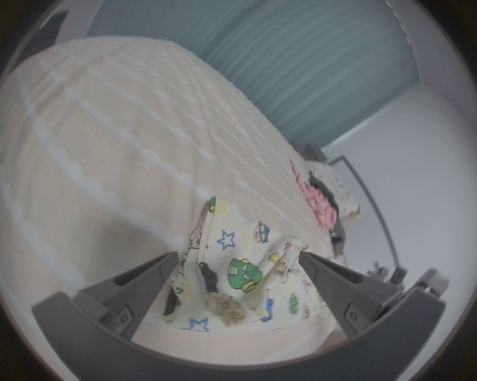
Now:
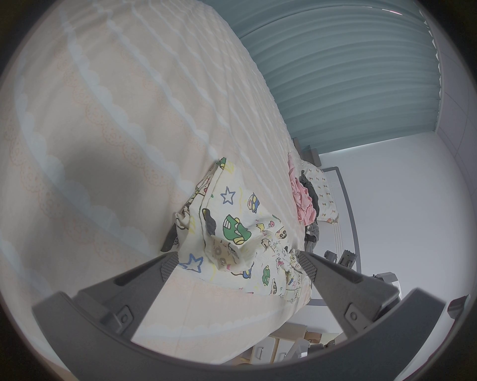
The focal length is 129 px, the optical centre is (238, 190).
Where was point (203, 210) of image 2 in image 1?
[200, 264]
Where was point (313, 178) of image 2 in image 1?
[323, 176]
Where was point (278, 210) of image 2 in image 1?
[293, 226]
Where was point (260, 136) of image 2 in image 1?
[254, 155]
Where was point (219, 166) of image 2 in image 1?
[209, 210]
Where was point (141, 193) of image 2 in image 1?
[131, 263]
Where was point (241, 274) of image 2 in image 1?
[258, 320]
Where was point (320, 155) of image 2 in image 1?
[322, 149]
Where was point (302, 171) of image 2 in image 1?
[310, 172]
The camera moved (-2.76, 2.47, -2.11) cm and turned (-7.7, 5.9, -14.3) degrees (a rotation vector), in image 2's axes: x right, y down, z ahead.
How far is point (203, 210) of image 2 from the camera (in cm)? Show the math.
Same point in image 1: (200, 264)
Lens distortion: too large to triangulate
Depth ≈ 14.4 cm
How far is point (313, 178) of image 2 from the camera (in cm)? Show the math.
Same point in image 1: (323, 176)
Lens distortion: too large to triangulate
Depth ≈ 120.8 cm
